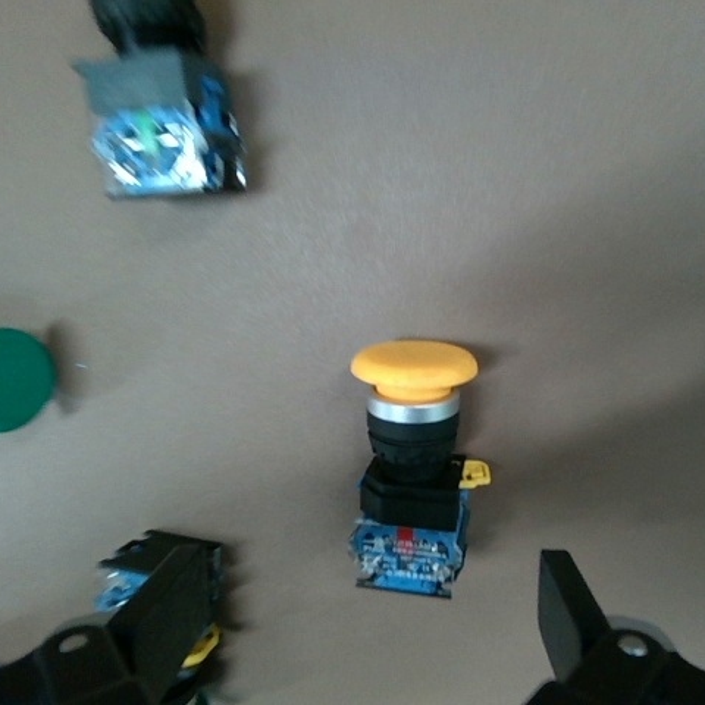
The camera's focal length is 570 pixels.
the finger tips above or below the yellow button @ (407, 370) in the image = below
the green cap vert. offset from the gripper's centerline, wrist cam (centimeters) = up: 4.9
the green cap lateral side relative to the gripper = left
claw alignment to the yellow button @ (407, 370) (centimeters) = right: 0.8, up: 5.4
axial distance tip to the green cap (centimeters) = 4.5
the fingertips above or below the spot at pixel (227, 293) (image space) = below
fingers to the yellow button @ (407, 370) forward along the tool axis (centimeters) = 1.2
